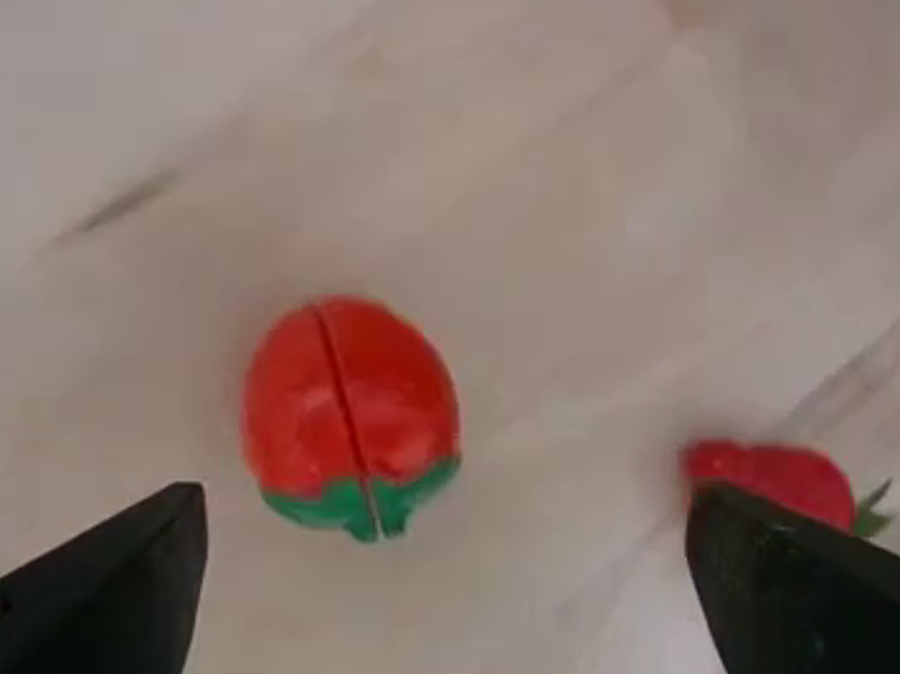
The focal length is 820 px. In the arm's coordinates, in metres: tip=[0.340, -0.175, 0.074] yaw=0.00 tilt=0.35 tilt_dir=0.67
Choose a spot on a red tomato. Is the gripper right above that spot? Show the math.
Red tomato: pixel (348, 419)
Where the gripper would land: (357, 460)
Offset right in the image: about -0.001 m
Offset up in the image: about 0.007 m
Image right, in the arm's axes = (cos(yaw), sin(yaw)) = (cos(0.00), sin(0.00)) = (1.000, 0.000)
Image up, in the arm's axes = (-sin(yaw), cos(yaw)) = (0.000, 1.000)
Move = offset right * image right + offset up * image up = -0.001 * (1.000, 0.000) + 0.007 * (0.000, 1.000) = (-0.001, 0.007) m
Target = tip + move = (0.340, -0.175) + (-0.001, 0.007) = (0.339, -0.168) m
Distance to move = sqrt((-0.001)^2 + 0.007^2) = 0.007 m
Lined up (within 0.02 m)? 0.007 < 0.02, so yes
